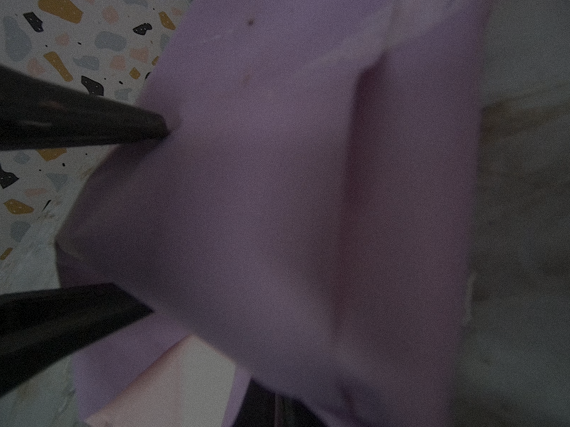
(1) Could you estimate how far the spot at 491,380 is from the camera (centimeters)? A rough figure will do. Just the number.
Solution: 7
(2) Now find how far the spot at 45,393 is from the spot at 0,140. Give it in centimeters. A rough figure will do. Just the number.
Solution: 21
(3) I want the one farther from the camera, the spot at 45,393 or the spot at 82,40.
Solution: spot at 82,40
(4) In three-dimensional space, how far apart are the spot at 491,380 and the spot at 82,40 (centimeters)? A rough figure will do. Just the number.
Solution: 73
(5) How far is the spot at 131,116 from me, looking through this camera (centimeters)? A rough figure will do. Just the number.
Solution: 8
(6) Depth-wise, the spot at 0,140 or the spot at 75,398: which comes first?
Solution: spot at 0,140
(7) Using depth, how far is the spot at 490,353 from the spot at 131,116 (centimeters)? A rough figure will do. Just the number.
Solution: 13
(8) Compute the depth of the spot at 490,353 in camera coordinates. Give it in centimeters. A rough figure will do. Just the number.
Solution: 8
